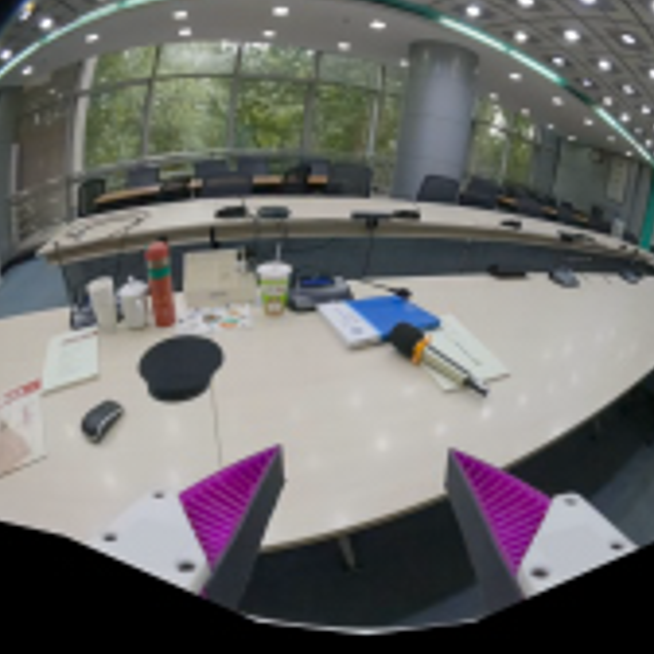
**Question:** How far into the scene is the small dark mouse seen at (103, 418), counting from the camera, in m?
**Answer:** 0.517 meters.

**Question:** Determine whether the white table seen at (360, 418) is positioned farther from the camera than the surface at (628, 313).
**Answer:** No.

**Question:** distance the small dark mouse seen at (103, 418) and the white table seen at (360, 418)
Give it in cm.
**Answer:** 49.9 centimeters.

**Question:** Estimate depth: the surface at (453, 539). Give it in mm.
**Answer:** 1064 millimeters.

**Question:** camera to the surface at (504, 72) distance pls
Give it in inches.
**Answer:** 148.5 inches.

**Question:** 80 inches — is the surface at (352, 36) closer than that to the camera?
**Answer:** No.

